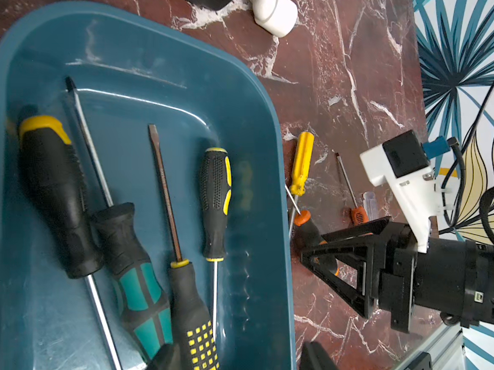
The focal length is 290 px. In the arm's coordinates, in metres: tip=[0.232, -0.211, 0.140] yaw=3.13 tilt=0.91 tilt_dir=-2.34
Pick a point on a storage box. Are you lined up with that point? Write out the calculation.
Storage box: at (137, 50)
Where the gripper would land if lowered straight down: (129, 304)
Error right in the image: about -0.011 m, ignoring height (the point only appears right of the landing spot because of the viewpoint)
Error up in the image: about 0.138 m
Image right, in the arm's axes = (cos(yaw), sin(yaw)) = (cos(3.13), sin(3.13)) = (-1.000, 0.012)
Image up, in the arm's axes = (-sin(yaw), cos(yaw)) = (-0.012, -1.000)
Move = error right * image right + error up * image up = -0.011 * (-1.000, 0.012) + 0.138 * (-0.012, -1.000) = (0.009, -0.138) m
Goal = tip + move = (0.232, -0.211) + (0.009, -0.138) = (0.241, -0.349) m
Length of the move = sqrt(0.009^2 + (-0.138)^2) = 0.138 m
Lined up (within 0.02 m)? 0.138 >= 0.02, so no
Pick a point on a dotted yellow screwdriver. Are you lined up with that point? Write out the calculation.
Dotted yellow screwdriver: at (194, 335)
Where the gripper would land if lowered straight down: (129, 304)
Error right in the image: about 0.044 m
Error up in the image: about -0.025 m
Image right, in the arm's axes = (cos(yaw), sin(yaw)) = (cos(3.13), sin(3.13)) = (-1.000, 0.012)
Image up, in the arm's axes = (-sin(yaw), cos(yaw)) = (-0.012, -1.000)
Move = error right * image right + error up * image up = 0.044 * (-1.000, 0.012) + (-0.025) * (-0.012, -1.000) = (-0.044, 0.026) m
Goal = tip + move = (0.232, -0.211) + (-0.044, 0.026) = (0.188, -0.185) m
Length of the move = sqrt((-0.044)^2 + 0.026^2) = 0.051 m
Lined up (within 0.02 m)? 0.051 >= 0.02, so no
